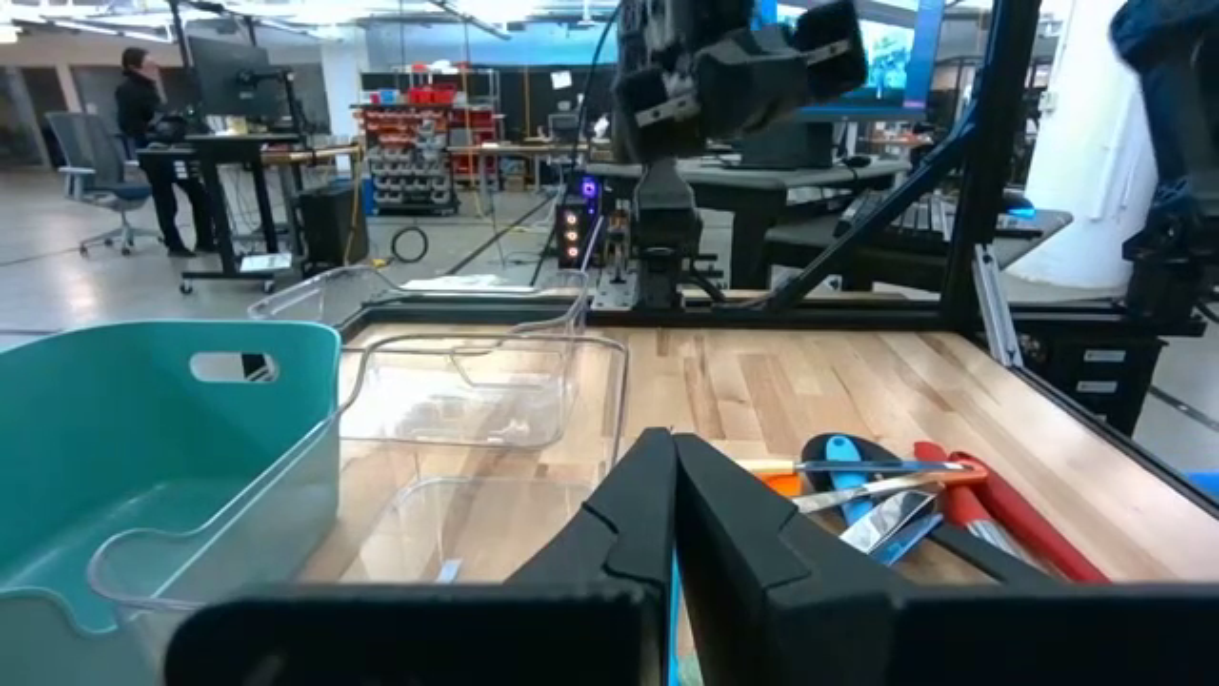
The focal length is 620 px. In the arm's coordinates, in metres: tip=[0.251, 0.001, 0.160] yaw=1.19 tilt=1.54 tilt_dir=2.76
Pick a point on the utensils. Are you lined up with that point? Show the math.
Utensils: pixel (896, 504)
Where the gripper would land if lowered vertically: below the image
Offset right in the image ≈ 0.159 m
Offset up in the image ≈ 0.217 m
Image right, in the arm's axes = (cos(yaw), sin(yaw)) = (cos(1.19), sin(1.19)) = (0.372, 0.928)
Image up, in the arm's axes = (-sin(yaw), cos(yaw)) = (-0.928, 0.372)
Move = offset right * image right + offset up * image up = 0.159 * (0.372, 0.928) + 0.217 * (-0.928, 0.372) = (-0.142, 0.228) m
New position = tip + move = (0.251, 0.001) + (-0.142, 0.228) = (0.109, 0.229) m
Length of the move = sqrt((-0.142)^2 + 0.228^2) = 0.269 m
Lined up (within 0.02 m)? 0.269 >= 0.02, so no
